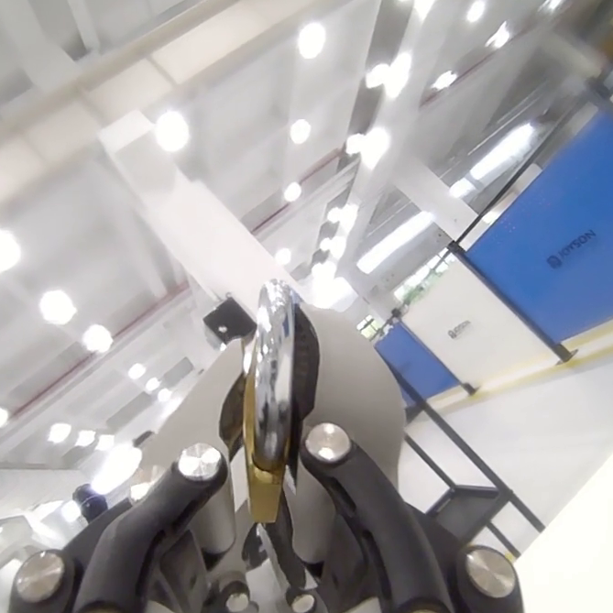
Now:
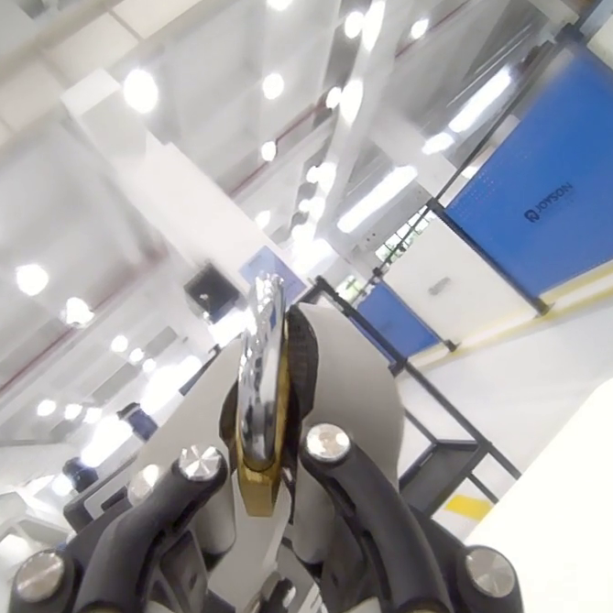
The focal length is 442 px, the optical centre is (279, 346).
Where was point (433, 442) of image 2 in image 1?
[452, 487]
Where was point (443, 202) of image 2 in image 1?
[463, 245]
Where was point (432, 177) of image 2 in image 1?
[453, 221]
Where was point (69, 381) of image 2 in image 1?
[84, 407]
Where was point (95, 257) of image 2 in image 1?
[119, 286]
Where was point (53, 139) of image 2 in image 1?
[87, 174]
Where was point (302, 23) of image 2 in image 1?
[330, 72]
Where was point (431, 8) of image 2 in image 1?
[455, 61]
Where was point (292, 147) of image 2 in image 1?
[316, 188]
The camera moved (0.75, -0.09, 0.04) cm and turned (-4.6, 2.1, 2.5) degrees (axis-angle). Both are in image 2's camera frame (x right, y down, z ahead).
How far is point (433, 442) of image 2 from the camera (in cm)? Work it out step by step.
In image 1: (452, 487)
Lens distortion: small
With the camera's turn undone = (452, 487) rotated by (4.6, -2.1, -2.5) degrees = (435, 440)
Parallax in x = 435 - 433 = 2 px, too small to triangulate
Depth by eye: about 149.8 cm
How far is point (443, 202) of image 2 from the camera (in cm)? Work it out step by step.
In image 1: (463, 245)
Lens distortion: small
With the camera's turn undone = (463, 245) rotated by (4.6, -2.1, -2.5) degrees = (443, 201)
Parallax in y = 201 - 202 = -1 px, too small to triangulate
Depth by eye: about 306.9 cm
